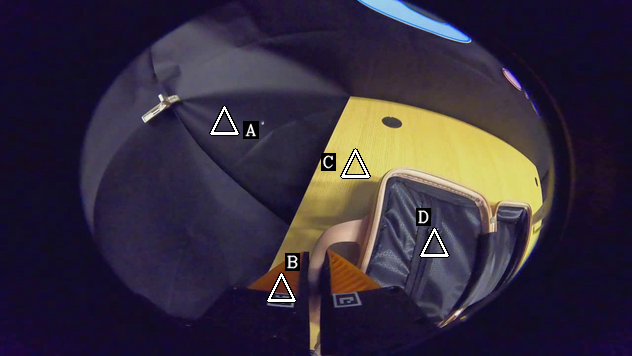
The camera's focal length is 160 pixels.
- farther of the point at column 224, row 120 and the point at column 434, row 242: point at column 224, row 120
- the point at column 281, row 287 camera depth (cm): 7.7
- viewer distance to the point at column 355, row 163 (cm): 32.8
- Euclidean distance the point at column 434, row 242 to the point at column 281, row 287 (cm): 22.3
